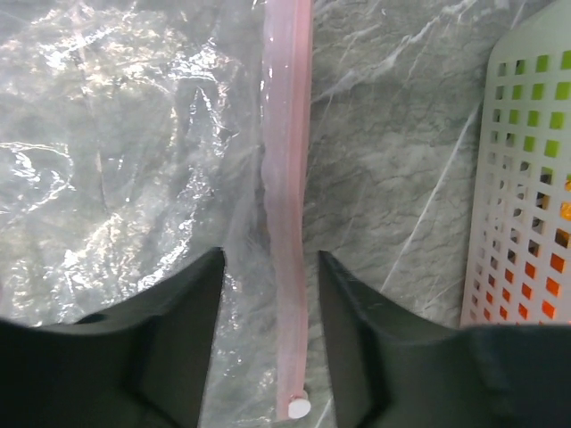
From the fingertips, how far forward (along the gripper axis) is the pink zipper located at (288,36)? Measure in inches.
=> Roughly 3.2 inches ahead of the tips.
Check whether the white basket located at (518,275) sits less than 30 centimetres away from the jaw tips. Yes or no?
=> yes
